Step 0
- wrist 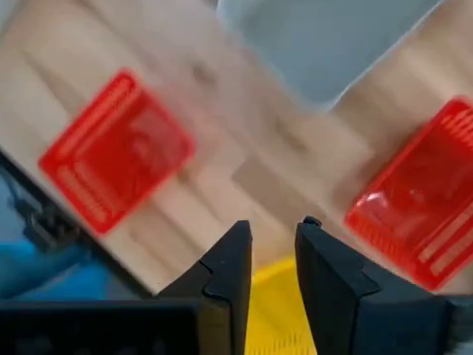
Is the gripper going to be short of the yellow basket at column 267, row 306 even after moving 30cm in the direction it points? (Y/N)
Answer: N.
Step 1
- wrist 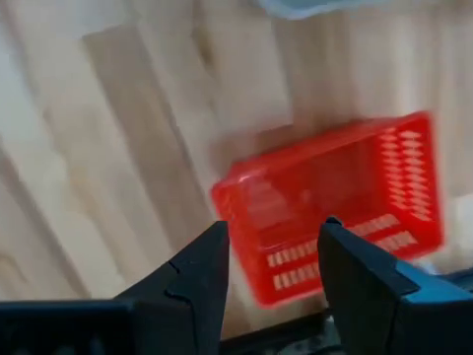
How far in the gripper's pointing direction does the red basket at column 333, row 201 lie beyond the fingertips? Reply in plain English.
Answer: Around 16.3cm forward.
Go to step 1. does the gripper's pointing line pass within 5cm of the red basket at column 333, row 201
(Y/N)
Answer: N.
